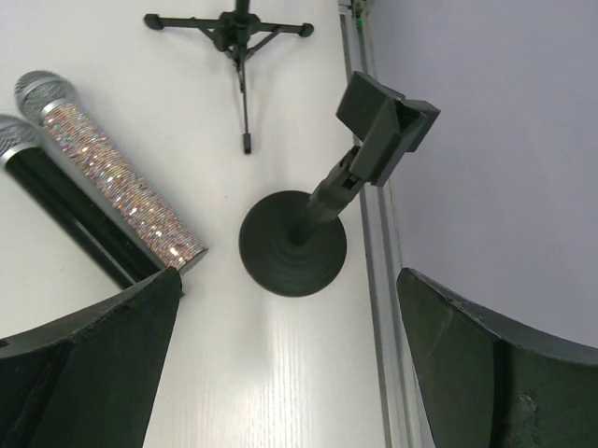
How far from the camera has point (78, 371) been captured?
0.256ft

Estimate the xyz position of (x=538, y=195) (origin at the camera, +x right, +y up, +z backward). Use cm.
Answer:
(16.6, 2.2, -25.1)

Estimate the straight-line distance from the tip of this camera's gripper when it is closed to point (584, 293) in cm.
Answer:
19.3

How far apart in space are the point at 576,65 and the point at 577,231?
103mm

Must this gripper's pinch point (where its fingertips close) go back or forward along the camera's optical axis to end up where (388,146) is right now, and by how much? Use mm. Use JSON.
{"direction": "forward", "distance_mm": 27}

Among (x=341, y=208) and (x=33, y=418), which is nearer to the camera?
(x=33, y=418)

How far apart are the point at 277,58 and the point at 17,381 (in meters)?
0.45

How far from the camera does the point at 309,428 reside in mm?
329

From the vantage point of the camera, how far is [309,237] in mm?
346

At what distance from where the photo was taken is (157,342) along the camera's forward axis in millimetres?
122

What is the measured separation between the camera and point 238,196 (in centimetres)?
37.9

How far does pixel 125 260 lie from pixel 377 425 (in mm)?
273

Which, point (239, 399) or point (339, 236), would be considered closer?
point (239, 399)

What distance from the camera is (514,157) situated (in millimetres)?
272

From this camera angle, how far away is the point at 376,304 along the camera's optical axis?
382 millimetres

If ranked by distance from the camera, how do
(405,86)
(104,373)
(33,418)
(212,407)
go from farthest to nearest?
(405,86)
(212,407)
(104,373)
(33,418)

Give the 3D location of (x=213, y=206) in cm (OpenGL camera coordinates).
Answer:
(-8.6, 2.1, -37.0)

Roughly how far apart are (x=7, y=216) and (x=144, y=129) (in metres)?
0.15

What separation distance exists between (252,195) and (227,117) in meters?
0.10

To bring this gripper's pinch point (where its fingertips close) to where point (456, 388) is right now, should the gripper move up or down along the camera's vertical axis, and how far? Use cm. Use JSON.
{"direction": "down", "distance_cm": 2.3}

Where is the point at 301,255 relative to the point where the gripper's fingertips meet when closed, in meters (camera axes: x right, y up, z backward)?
(0.006, -0.007, -0.211)

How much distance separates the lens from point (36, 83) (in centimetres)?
31.7

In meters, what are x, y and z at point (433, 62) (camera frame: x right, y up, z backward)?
(0.136, 0.168, -0.369)

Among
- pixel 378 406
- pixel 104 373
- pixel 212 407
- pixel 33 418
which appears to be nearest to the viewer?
pixel 33 418

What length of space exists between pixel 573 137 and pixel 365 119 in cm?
14.1

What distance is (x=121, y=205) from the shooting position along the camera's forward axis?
1.044 ft

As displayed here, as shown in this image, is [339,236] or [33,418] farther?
[339,236]
